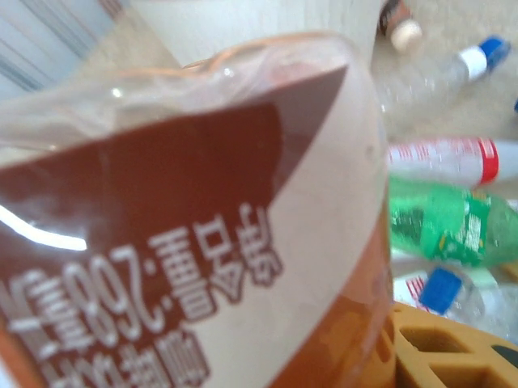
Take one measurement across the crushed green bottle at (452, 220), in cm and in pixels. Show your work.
Physical size ≈ 5.5 cm
Endpoints: (447, 261), (458, 187)
Size in pixels = sqrt((458 - 447)^2 + (261 - 187)^2) = 75 px
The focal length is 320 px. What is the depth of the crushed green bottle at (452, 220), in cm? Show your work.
Distance from the camera = focal length * physical size / size in pixels = 320 * 5.5 / 75 = 23.5 cm
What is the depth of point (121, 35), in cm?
57.1
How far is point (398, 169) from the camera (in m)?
0.288
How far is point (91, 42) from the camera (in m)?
0.639
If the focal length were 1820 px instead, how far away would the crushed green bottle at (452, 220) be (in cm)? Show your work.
Distance from the camera = focal length * physical size / size in pixels = 1820 * 5.5 / 75 = 133.5 cm
